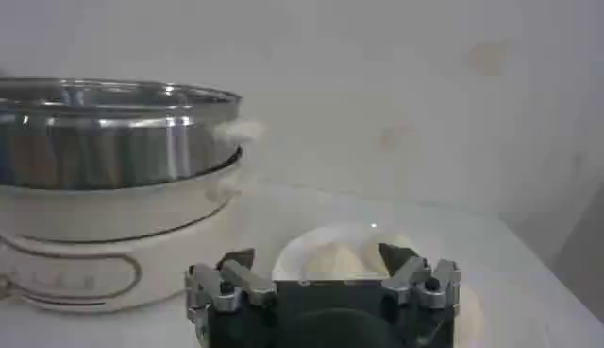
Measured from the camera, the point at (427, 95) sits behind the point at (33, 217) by 34.9 cm.
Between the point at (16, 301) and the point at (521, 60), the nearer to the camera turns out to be the point at (16, 301).
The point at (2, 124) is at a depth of 24.7 cm.
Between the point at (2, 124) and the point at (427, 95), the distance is 63.6 cm.
